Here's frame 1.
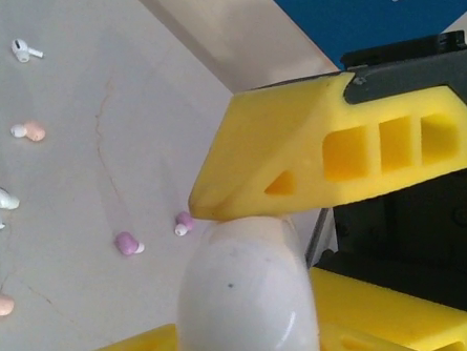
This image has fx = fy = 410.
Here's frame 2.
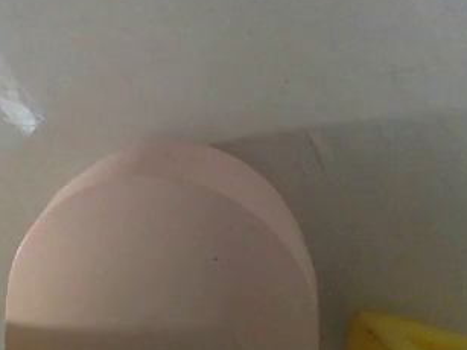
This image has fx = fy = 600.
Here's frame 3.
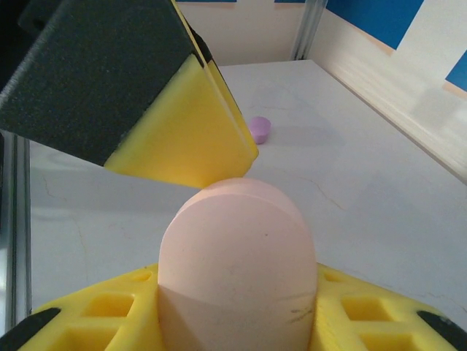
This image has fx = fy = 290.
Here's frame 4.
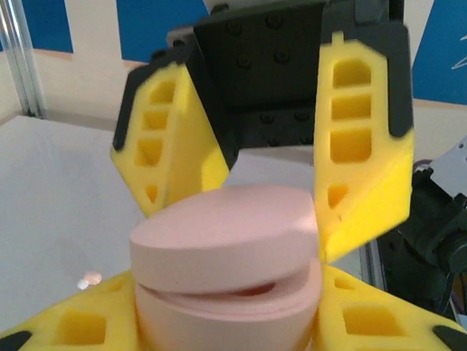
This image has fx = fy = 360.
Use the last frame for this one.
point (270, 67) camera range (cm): 14.3
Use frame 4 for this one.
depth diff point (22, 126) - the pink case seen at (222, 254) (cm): 66.0
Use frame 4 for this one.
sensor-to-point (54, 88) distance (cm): 78.5
